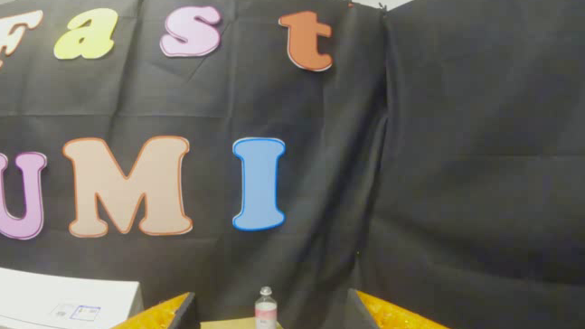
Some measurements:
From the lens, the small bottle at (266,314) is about 697 mm away.
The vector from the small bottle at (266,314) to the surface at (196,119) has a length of 671 mm.
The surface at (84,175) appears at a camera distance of 682 mm.
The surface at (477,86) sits 687 mm from the camera.
